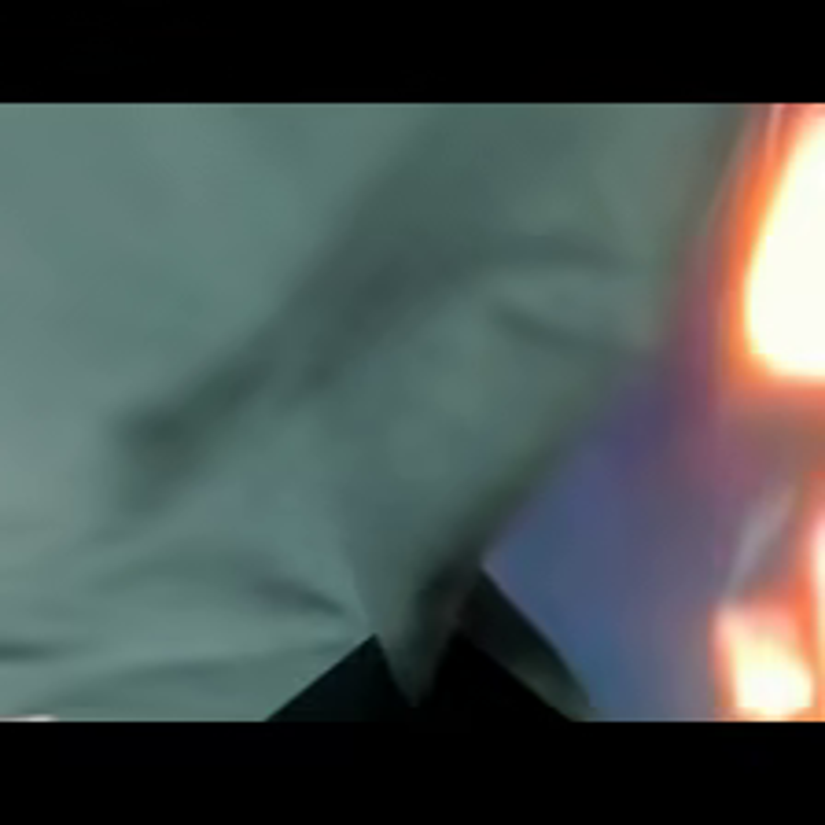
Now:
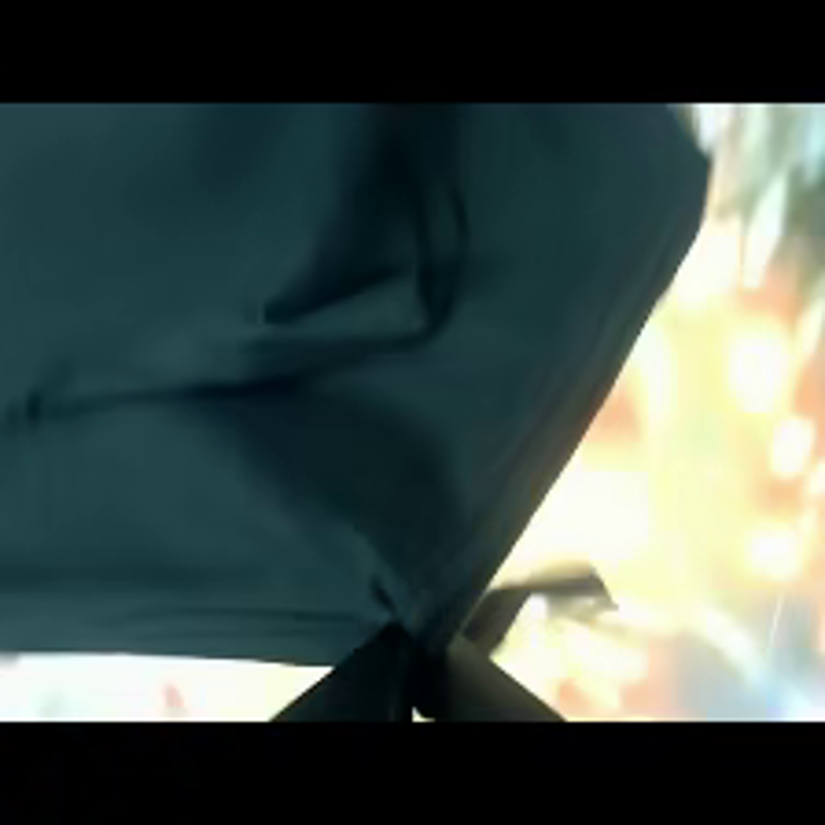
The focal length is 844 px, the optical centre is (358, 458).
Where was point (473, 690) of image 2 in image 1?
on the gripper
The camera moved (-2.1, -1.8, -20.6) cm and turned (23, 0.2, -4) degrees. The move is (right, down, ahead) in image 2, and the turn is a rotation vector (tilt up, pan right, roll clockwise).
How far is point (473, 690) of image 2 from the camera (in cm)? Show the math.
In image 1: it moves with the camera, so can't triangulate
Depth ≈ 12.7 cm
